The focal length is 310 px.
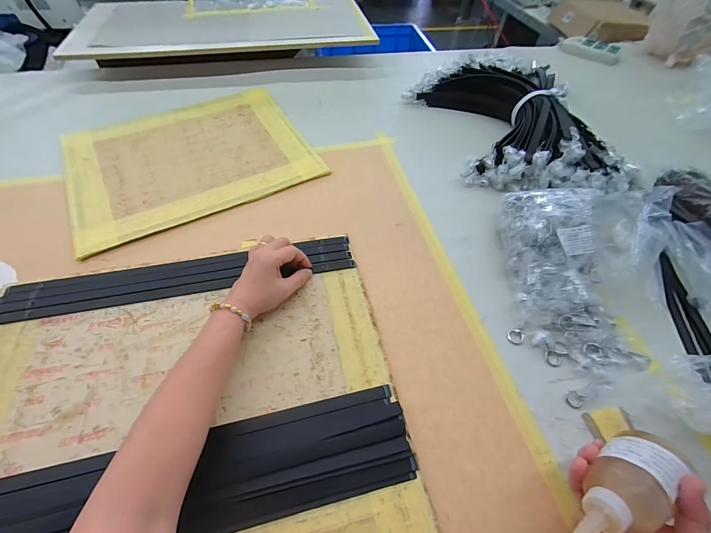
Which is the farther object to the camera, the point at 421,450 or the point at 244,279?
the point at 244,279

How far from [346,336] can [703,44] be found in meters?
1.520

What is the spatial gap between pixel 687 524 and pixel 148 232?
75.8 cm

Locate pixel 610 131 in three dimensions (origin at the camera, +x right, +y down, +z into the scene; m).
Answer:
(0.887, -0.470, 1.070)

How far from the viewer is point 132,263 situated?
1.638ft

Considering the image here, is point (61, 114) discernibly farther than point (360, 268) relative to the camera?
Yes

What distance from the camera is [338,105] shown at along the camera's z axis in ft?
2.689

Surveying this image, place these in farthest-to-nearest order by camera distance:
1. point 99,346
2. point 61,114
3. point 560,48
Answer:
point 560,48 > point 61,114 > point 99,346

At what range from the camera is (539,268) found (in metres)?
0.464

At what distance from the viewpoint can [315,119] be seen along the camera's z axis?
2.646 feet

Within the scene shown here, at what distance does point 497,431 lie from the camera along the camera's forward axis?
378mm

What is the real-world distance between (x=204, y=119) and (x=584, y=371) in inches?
35.58

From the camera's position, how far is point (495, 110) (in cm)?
76.9

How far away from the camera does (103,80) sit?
0.848 m

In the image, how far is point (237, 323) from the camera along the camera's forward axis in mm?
387

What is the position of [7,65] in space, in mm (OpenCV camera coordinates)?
(-959, -555, 850)

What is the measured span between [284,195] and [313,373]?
0.357 meters

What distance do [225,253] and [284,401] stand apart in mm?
264

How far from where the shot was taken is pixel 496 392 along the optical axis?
1.316 feet

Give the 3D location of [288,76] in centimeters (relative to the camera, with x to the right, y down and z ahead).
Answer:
(-20.7, -58.3, 94.7)

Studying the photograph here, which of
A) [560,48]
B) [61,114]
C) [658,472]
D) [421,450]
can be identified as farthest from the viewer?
[560,48]

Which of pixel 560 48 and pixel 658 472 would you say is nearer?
pixel 658 472

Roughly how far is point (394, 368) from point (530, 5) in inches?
76.42
